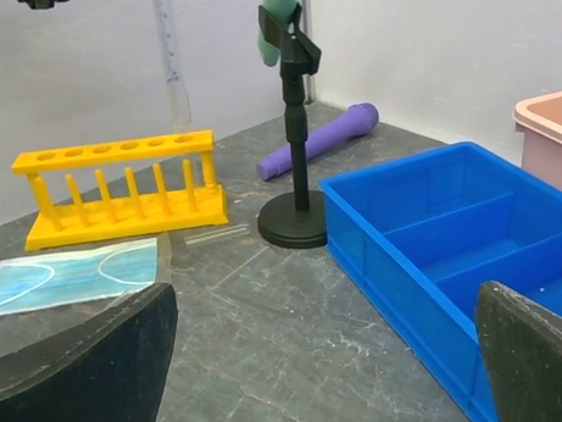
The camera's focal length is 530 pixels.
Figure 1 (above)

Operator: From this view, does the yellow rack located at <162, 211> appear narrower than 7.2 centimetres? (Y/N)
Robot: N
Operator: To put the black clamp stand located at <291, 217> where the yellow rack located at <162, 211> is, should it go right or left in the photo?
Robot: left
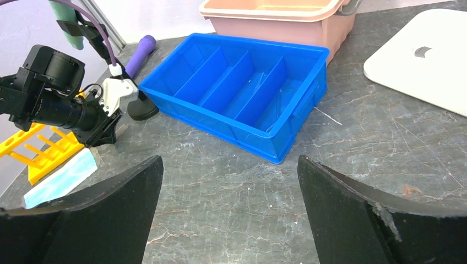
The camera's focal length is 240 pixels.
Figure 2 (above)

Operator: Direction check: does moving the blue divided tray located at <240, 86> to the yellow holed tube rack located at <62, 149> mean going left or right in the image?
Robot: left
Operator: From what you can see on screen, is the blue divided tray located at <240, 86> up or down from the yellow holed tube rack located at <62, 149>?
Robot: up
